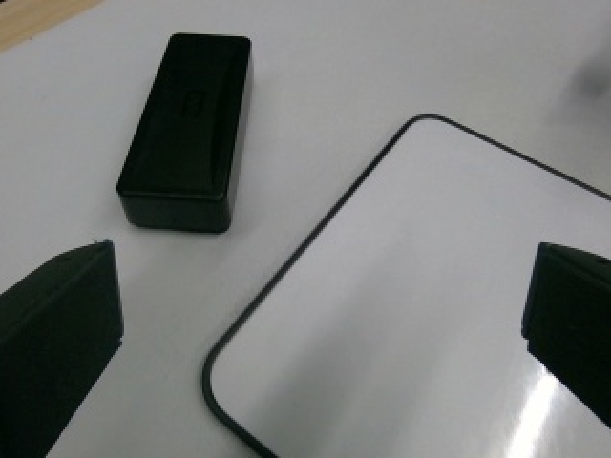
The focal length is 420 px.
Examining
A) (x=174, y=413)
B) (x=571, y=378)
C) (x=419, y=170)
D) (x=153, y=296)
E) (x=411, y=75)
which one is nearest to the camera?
(x=571, y=378)

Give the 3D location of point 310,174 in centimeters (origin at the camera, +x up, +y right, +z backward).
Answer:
(3.0, 0.2, -23.1)

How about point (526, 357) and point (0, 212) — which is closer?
point (526, 357)

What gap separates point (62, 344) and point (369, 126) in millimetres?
220

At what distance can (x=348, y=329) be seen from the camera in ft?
0.592

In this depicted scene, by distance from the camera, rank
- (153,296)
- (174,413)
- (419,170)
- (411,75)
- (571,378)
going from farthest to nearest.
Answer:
(411,75) > (419,170) > (153,296) > (174,413) > (571,378)

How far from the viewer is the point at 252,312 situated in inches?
7.15

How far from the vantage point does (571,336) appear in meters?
0.079

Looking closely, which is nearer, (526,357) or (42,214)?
(526,357)

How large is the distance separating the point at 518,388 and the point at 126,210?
0.187m

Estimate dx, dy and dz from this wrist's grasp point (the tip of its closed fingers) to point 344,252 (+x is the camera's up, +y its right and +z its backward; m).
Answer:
(-0.004, 0.015, -0.087)

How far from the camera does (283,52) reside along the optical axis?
29.1 cm

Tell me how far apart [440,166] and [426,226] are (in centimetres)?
4.3

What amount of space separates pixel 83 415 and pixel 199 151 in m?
0.122

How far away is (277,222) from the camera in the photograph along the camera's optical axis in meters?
0.212

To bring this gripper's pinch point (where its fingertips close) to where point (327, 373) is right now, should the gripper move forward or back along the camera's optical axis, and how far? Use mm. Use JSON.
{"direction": "forward", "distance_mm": 55}

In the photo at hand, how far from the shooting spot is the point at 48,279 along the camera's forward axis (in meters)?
0.069

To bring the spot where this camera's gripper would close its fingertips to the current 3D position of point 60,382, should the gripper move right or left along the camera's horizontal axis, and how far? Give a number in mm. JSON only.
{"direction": "left", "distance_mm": 44}

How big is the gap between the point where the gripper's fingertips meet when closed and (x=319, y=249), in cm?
8.8

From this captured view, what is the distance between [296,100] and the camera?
0.867ft

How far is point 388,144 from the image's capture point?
0.243m

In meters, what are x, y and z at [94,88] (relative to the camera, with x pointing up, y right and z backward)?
(0.090, -0.136, -0.258)

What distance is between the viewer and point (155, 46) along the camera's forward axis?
286 millimetres

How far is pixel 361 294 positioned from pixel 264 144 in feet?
0.350

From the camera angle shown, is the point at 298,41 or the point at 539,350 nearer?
the point at 539,350

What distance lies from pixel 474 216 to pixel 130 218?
173 millimetres

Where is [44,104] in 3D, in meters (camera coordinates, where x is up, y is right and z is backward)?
(0.078, -0.162, -0.248)
